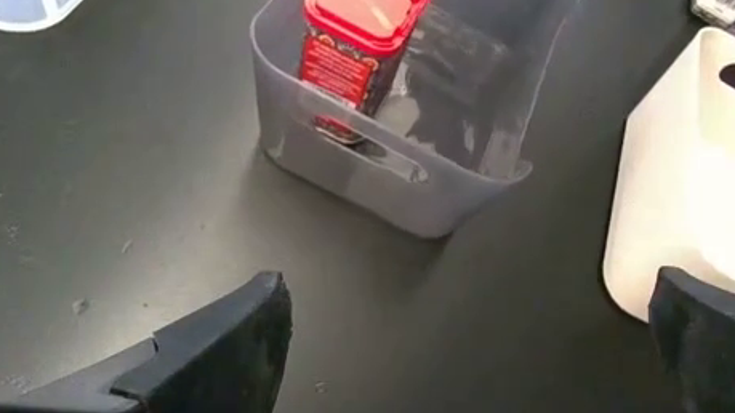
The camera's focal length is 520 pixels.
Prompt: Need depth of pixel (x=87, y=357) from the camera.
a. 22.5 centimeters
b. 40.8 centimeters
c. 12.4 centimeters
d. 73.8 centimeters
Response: a.

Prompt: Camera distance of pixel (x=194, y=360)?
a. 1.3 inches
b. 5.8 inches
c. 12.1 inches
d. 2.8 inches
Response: d.

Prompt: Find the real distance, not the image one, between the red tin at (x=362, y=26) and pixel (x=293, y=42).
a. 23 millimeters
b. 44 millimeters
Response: b.

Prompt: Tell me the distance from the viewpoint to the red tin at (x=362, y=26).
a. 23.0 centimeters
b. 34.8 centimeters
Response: a.

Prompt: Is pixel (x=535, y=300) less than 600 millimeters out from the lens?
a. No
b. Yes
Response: b.

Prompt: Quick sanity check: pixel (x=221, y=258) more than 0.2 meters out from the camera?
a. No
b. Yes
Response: b.

